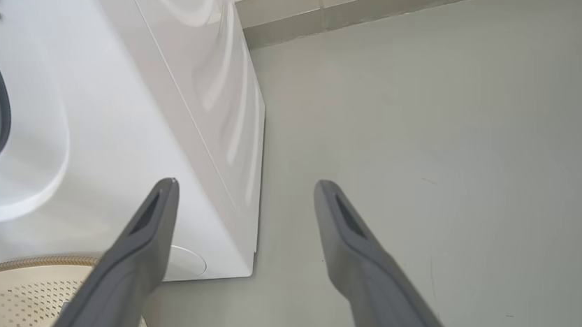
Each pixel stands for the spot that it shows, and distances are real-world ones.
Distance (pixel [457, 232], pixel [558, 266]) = 10.4 centimetres
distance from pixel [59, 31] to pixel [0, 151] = 20.0 centimetres
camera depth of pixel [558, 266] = 43.4 centimetres
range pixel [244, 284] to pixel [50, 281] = 27.6 centimetres
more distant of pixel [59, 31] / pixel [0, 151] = Pixel [0, 151]
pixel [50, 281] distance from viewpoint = 44.6 centimetres
